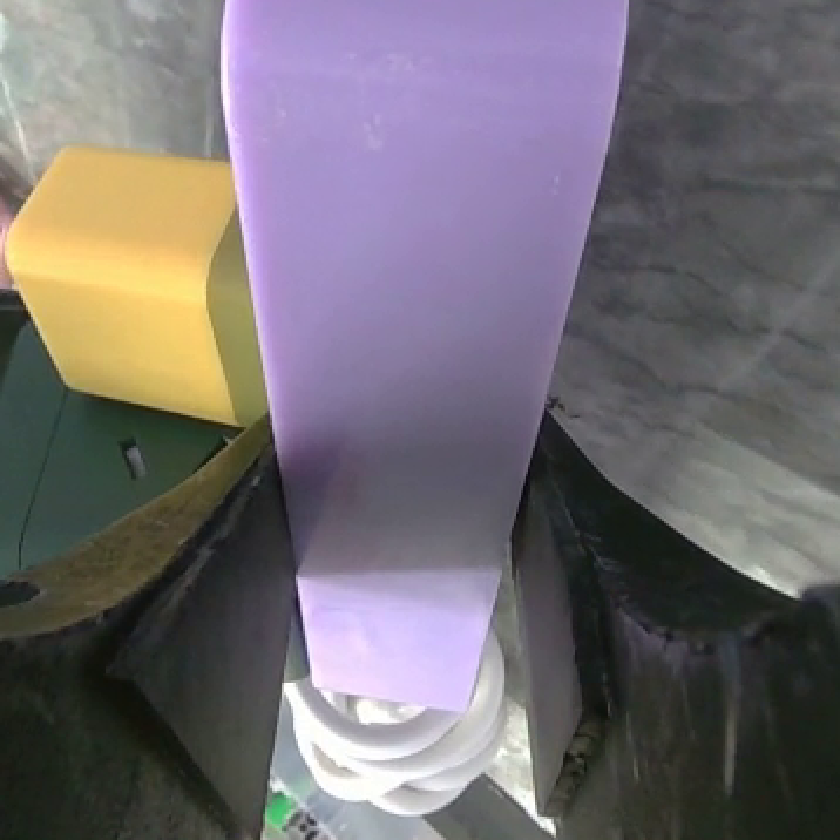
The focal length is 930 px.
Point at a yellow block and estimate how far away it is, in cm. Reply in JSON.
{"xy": [123, 247], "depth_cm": 13.0}
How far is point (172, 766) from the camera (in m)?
0.075
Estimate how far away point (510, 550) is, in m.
0.131
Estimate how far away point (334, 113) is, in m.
0.073
